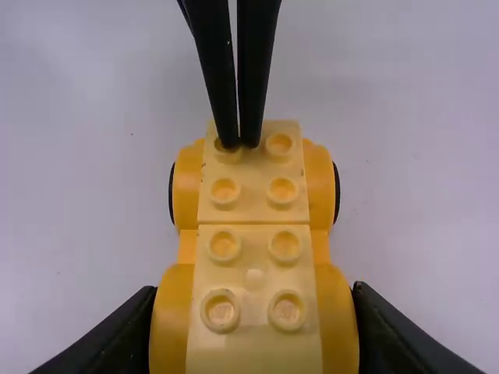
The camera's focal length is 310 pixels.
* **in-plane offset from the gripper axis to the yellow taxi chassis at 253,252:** Right 0.00 m, up 0.02 m.
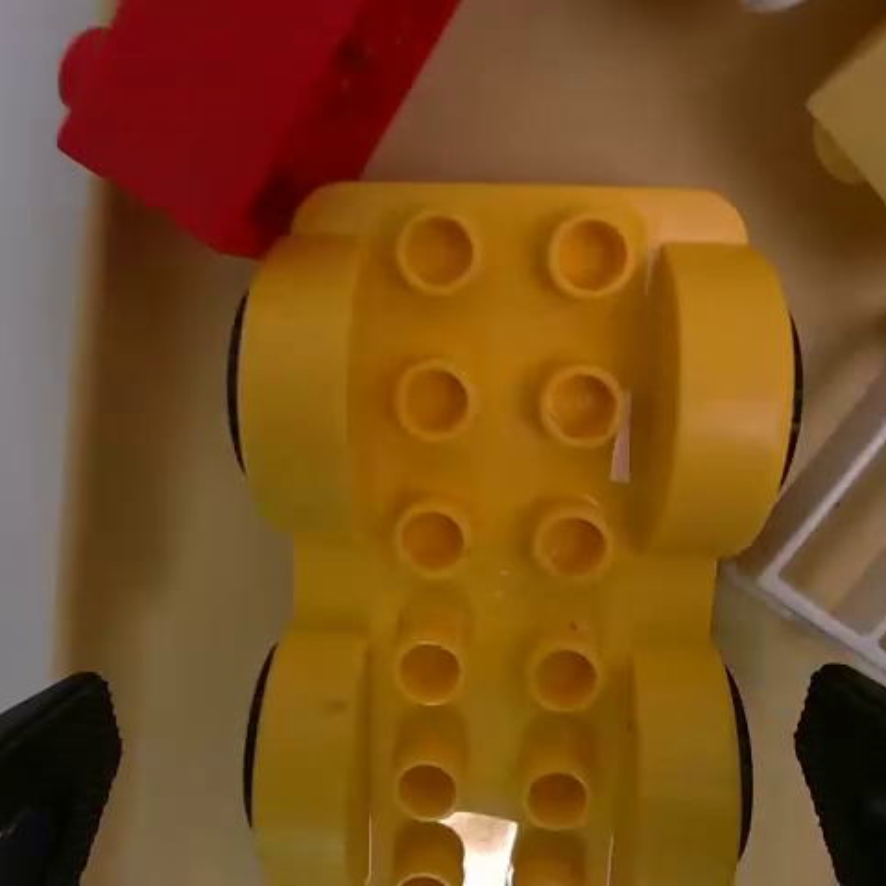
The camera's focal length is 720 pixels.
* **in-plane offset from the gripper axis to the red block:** Left 0.02 m, up 0.07 m.
